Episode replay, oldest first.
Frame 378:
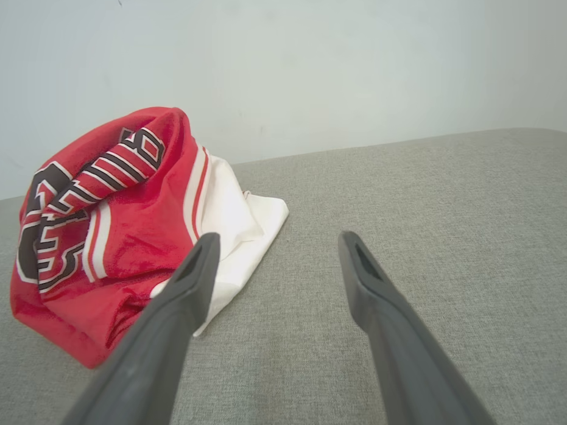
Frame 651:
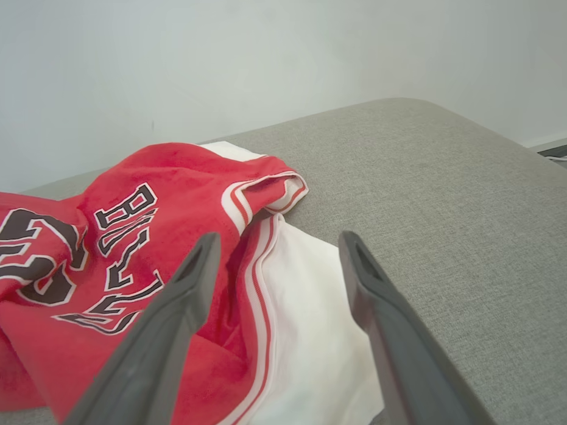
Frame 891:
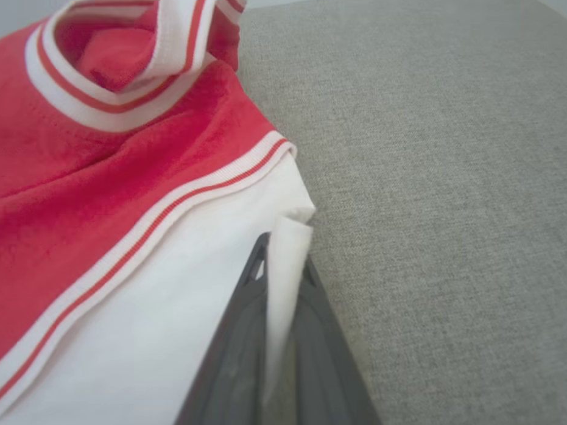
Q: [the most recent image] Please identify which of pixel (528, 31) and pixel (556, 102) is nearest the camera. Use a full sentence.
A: Pixel (528, 31) and pixel (556, 102) differ in depth, and the closer of them is pixel (556, 102).
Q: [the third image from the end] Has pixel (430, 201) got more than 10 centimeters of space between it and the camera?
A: Yep.
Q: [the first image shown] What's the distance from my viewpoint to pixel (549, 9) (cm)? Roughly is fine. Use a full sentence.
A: From the lens, pixel (549, 9) is about 40 centimeters away.
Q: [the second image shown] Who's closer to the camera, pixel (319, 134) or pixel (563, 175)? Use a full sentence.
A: Looking at pixel (319, 134) and pixel (563, 175), the camera sits closer to pixel (563, 175).
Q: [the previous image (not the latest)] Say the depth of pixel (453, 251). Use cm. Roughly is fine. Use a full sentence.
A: The estimated depth of pixel (453, 251) from the camera is 19 centimeters.
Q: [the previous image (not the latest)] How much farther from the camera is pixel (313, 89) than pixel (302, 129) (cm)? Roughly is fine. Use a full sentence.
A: Pixel (313, 89) is more remote from the camera than pixel (302, 129) by 16 centimeters.
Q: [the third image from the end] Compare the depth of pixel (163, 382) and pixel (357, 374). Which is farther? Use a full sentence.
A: From the camera's viewpoint, the farther of pixel (163, 382) and pixel (357, 374) is pixel (357, 374).
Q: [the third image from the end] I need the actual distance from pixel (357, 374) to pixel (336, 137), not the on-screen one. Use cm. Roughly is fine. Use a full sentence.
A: A straight line from pixel (357, 374) to pixel (336, 137) would be 44 centimeters long.
